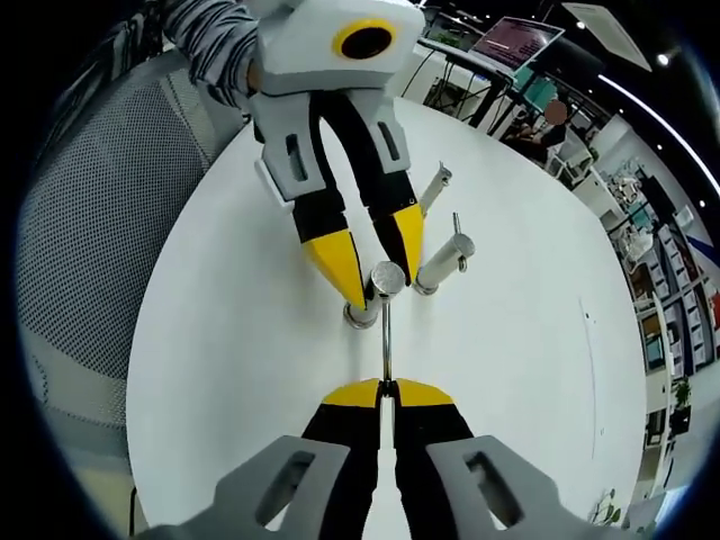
Q: Tell me the depth offset from point <343, 395> to point <215, 218>. [millimetres]
A: roughly 85 mm
Q: Could you estimate how far point <564, 224> is from the camera? [millimetres]
A: roughly 407 mm
Q: Point <527, 329> or point <194, 224>, which one's closer?
A: point <194, 224>
Q: Can you tell how far point <219, 207> is from the camera? [millimetres]
A: roughly 182 mm
Q: i need the depth for point <397, 350>
[millimetres]
A: roughly 174 mm
Q: Work out how far point <564, 224> is from point <219, 207>. [millimetres]
A: roughly 619 mm
